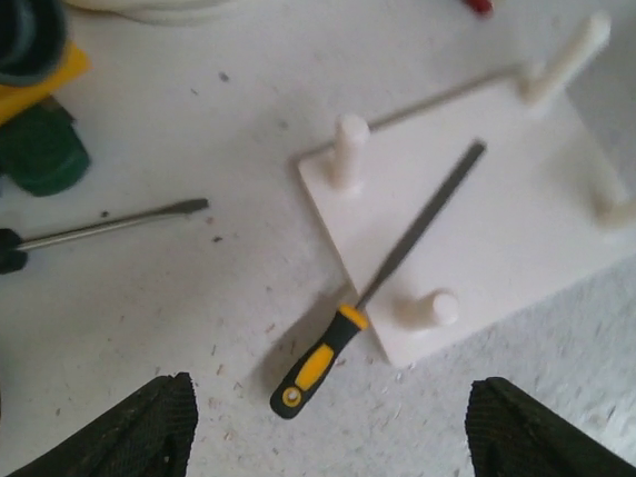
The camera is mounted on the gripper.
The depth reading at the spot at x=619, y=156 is 25.4 centimetres.
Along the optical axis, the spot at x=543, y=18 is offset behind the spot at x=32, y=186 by 4.7 centimetres.
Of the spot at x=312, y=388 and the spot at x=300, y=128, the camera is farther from the spot at x=300, y=128.
